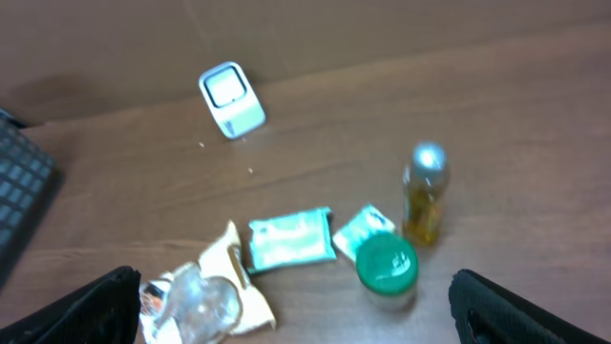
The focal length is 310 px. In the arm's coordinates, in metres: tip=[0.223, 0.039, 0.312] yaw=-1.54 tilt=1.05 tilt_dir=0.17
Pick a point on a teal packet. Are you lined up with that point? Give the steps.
Teal packet: pixel (291, 237)
Where the gripper would land if lowered straight down: below the picture
Offset right in the picture ≈ -0.093 m
Offset up in the picture ≈ 0.147 m
Picture right, in the arm's axes = (cos(yaw), sin(yaw)) = (cos(-1.54), sin(-1.54)) = (0.031, -1.000)
Picture up, in the arm's axes = (-sin(yaw), cos(yaw)) = (1.000, 0.031)
Move = offset right × picture right + offset up × picture up = -0.093 × (0.031, -1.000) + 0.147 × (1.000, 0.031) = (0.144, 0.098) m
Target = tip + move = (0.223, 0.039) + (0.144, 0.098) = (0.367, 0.137) m
Length of the move = √(0.144² + 0.098²) = 0.174 m
Lined up (within 0.02 m)? 0.174 ≥ 0.02, so no
